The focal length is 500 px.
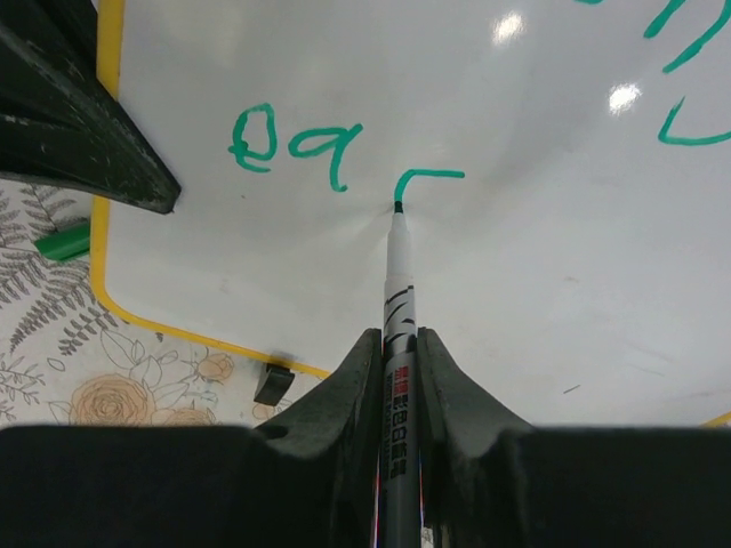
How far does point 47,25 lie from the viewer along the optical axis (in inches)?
5.46

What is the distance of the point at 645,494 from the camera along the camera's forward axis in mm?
30

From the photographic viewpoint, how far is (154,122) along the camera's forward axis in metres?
0.165

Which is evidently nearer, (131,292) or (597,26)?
(597,26)

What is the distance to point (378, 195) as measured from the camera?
6.94 inches

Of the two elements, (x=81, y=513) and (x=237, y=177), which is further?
(x=237, y=177)

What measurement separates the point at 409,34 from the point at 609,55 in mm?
54

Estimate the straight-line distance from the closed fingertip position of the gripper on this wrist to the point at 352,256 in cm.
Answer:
5.9

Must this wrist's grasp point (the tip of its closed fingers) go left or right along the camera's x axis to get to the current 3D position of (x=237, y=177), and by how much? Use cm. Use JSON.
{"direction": "left", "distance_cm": 5.5}

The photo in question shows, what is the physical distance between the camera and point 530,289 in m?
0.218

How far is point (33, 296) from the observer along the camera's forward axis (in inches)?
9.99

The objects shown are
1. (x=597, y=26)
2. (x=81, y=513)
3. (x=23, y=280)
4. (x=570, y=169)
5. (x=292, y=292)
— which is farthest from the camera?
(x=23, y=280)

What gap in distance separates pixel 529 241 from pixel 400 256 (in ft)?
0.200

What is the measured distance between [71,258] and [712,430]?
0.276m

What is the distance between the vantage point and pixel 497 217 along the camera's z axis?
180 millimetres

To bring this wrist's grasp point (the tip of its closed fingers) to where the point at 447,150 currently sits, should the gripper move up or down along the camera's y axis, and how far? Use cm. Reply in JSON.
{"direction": "up", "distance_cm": 6.0}

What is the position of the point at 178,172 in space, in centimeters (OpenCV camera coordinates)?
(-6.6, -3.6, 18.0)

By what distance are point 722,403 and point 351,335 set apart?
0.711 feet

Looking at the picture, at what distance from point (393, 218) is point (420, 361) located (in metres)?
0.075

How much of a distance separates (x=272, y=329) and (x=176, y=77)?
125 mm

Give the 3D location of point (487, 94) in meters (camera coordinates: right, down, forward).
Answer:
(0.036, -0.052, 0.142)

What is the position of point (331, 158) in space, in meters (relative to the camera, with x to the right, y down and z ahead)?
(-0.011, -0.039, 0.167)

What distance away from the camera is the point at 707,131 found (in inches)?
5.88

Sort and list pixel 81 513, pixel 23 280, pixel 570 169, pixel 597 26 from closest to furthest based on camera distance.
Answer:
pixel 81 513 → pixel 597 26 → pixel 570 169 → pixel 23 280

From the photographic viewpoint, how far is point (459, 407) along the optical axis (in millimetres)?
86

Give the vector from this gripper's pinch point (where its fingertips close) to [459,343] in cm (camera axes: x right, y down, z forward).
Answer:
(3.8, 1.5, 10.2)
